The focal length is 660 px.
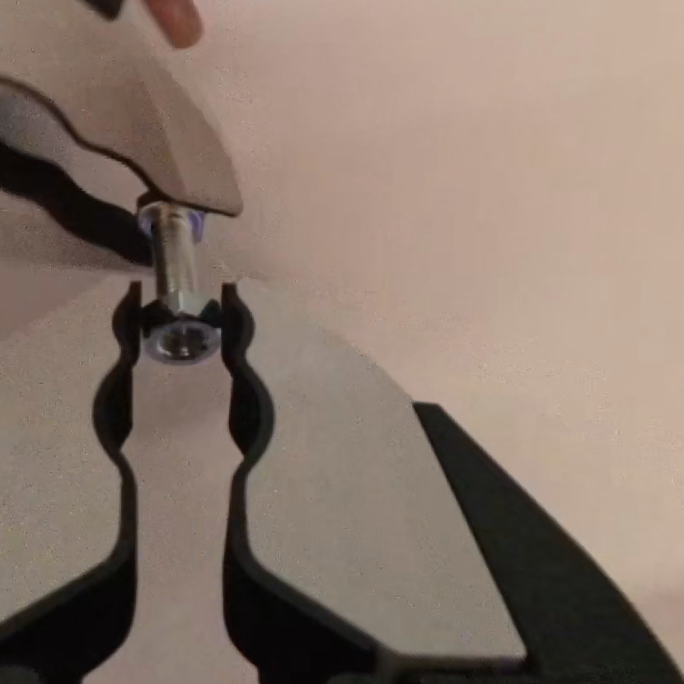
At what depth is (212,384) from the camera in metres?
0.222

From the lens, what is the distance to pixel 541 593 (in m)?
0.074

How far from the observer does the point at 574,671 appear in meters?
0.068

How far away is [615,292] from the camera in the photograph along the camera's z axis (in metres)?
0.278

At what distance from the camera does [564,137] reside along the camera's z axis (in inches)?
11.19

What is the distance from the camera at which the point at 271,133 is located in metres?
0.245

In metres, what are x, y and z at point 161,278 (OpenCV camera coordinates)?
(-0.041, -0.014, 0.140)

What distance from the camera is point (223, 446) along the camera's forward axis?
220mm

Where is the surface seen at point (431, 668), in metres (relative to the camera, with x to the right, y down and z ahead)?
(0.007, 0.030, 0.065)

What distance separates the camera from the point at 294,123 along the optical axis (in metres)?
0.249

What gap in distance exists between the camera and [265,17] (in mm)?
253
